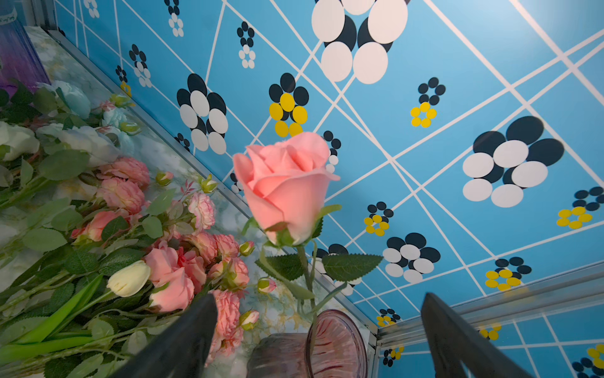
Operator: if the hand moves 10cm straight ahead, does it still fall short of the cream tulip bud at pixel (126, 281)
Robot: Yep
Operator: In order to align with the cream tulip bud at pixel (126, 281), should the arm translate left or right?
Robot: Left
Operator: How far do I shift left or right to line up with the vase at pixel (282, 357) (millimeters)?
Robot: Left by 50mm
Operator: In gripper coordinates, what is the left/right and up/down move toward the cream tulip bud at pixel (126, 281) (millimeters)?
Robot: Left by 254mm / down by 147mm
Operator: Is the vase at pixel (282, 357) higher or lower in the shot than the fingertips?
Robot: Lower
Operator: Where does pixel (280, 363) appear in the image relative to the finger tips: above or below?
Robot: Below
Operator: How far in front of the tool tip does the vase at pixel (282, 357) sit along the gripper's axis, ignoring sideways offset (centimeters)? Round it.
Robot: 11cm
